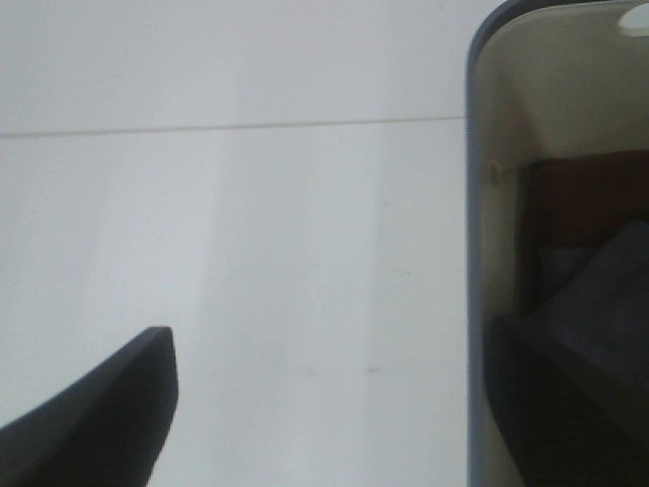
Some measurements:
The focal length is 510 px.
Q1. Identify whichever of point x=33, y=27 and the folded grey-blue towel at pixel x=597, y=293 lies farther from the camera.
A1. Point x=33, y=27 is the farther one.

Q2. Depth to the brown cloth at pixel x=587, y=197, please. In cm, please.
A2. Roughly 39.1 cm.

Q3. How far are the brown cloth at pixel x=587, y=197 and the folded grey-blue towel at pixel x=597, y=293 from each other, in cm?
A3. That's roughly 7.6 cm.

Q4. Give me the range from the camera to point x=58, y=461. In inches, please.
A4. The depth is 2.7 in.

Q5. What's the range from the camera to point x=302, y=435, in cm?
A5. Its depth is about 41.1 cm.

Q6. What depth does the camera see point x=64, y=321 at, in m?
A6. Maybe 0.486 m.

